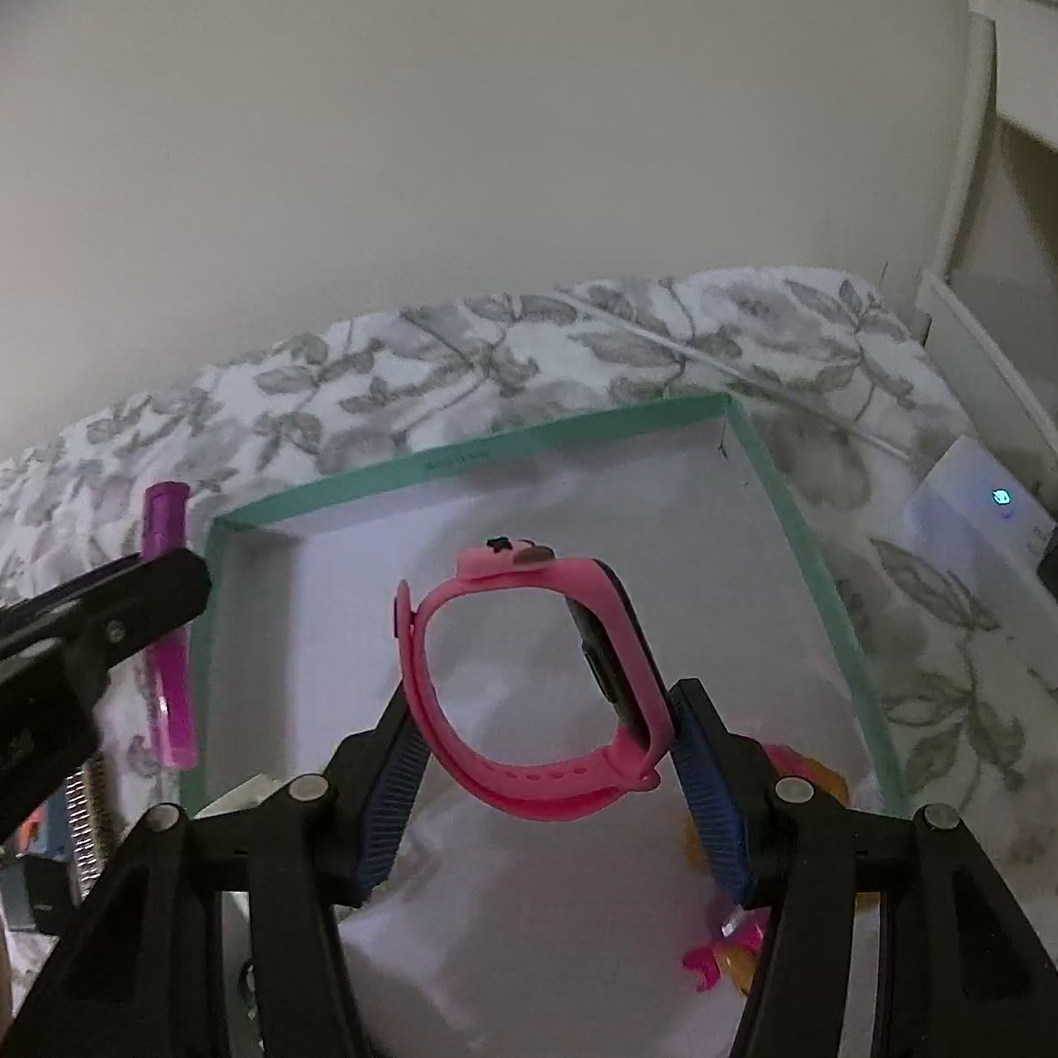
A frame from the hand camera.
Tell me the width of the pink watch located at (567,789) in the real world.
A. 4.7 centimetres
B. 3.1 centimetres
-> A
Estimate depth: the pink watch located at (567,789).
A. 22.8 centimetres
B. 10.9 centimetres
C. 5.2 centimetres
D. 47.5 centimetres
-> B
